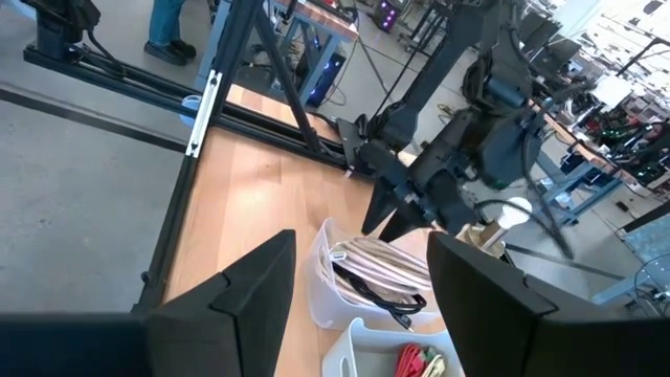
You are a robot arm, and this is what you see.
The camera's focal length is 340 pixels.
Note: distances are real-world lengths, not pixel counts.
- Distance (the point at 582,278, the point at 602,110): 5 ft
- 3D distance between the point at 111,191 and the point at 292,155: 4 ft
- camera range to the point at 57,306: 3 ft
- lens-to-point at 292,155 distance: 2 ft
